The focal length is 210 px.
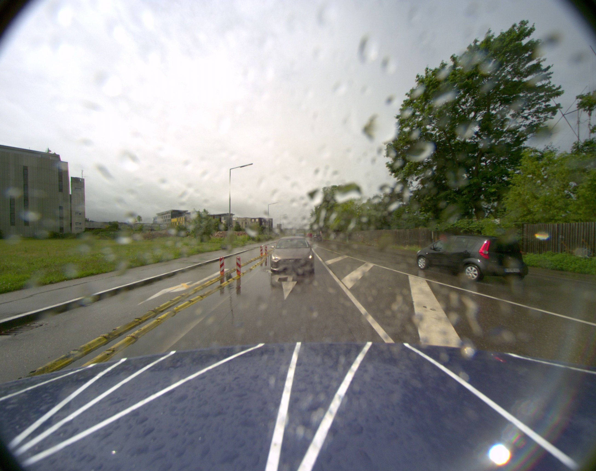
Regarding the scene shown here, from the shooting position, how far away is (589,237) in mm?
8423

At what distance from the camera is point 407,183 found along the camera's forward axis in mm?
25766

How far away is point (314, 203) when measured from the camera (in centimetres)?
5940

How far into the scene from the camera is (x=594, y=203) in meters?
9.30

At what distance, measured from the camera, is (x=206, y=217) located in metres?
31.4

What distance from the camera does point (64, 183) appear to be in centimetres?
6357

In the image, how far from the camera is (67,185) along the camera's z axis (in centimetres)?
6401

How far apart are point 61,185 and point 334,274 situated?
3665 inches

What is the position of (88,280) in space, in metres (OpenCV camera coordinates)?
(-7.38, 1.48, 7.33)

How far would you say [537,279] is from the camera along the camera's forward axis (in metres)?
5.55

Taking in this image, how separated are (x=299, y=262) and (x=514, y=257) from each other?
6.50 m

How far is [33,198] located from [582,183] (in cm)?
10166

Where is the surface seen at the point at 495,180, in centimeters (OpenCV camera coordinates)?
(1944, -563, 2074)

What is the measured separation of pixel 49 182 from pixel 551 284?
326 ft

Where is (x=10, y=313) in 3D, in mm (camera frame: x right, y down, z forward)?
(-6260, 1625, 4532)

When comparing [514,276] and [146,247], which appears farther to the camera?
[146,247]

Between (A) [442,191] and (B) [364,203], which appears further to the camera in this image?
(B) [364,203]

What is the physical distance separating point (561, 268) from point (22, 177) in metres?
102

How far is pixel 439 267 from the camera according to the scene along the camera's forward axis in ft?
27.1

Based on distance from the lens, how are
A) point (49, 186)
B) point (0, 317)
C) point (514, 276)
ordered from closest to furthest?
point (0, 317) → point (514, 276) → point (49, 186)

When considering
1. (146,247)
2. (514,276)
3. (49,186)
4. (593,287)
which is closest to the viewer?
(514,276)

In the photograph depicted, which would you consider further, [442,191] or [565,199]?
[442,191]

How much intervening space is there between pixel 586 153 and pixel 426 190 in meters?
14.1
